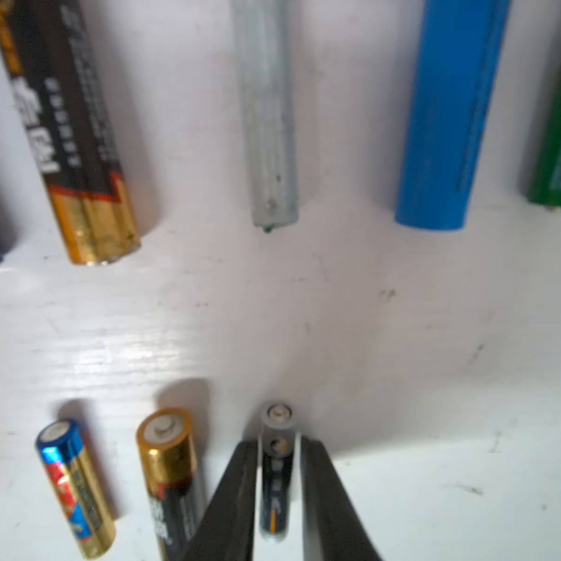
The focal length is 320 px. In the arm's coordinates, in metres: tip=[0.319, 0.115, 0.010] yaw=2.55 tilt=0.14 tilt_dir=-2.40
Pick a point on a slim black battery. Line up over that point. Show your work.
Slim black battery: pixel (277, 486)
Going straight down, the gripper lands at: (276, 457)
Gap right in the image ~ 0.001 m
Gap up in the image ~ -0.001 m
Image right, in the arm's axes = (cos(yaw), sin(yaw)) = (cos(2.55), sin(2.55)) = (-0.830, 0.558)
Image up, in the arm's axes = (-sin(yaw), cos(yaw)) = (-0.558, -0.830)
Move = gap right * image right + gap up * image up = 0.001 * (-0.830, 0.558) + (-0.001) * (-0.558, -0.830) = (0.000, 0.001) m
Target = tip + move = (0.319, 0.115) + (0.000, 0.001) = (0.319, 0.116) m
Distance to move = sqrt(0.000**2 + 0.001**2) = 0.001 m
Lined up before the move (within 0.02 m)? 0.001 < 0.02, so yes
